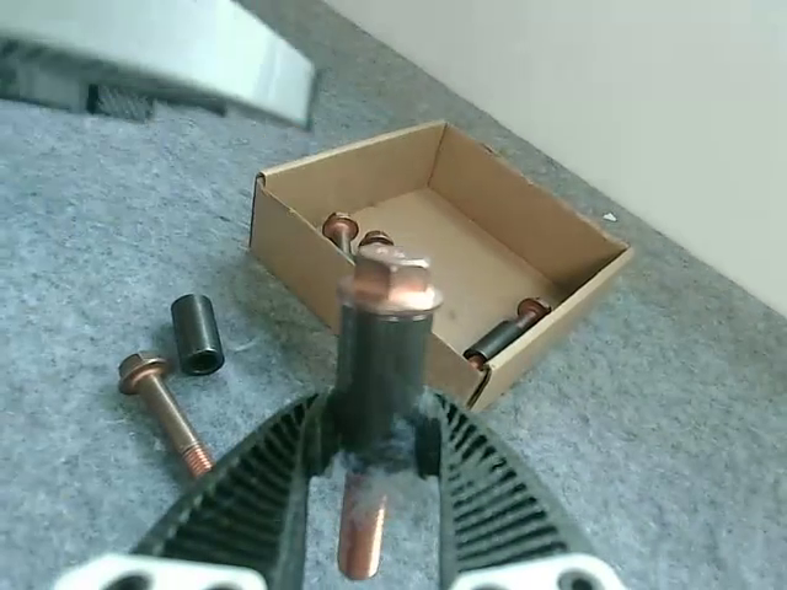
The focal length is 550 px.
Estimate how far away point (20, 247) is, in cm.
25.9
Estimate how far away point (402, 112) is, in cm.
47.3
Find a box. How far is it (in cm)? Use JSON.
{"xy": [504, 242], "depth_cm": 36.6}
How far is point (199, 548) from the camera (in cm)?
7.7
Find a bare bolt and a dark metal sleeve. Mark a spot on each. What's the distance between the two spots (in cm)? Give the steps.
Bare bolt: pixel (143, 369), depth: about 21.8 cm
Dark metal sleeve: pixel (198, 341), depth: about 23.3 cm
Gap in the image plane: about 1.9 cm
Depth gap = 23.3 - 21.8 = 1.5 cm
Straight-line distance = sqrt(gap in the image plane^2 + depth gap^2) = sqrt(1.9^2 + 1.5^2) = 2.4 cm
